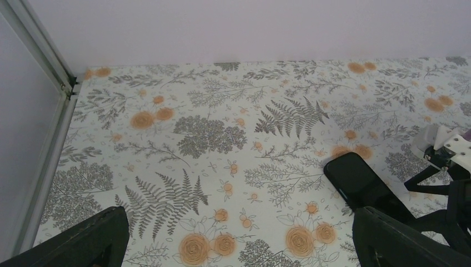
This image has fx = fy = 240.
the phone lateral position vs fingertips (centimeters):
19.5 right
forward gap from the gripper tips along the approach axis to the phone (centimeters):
23.8
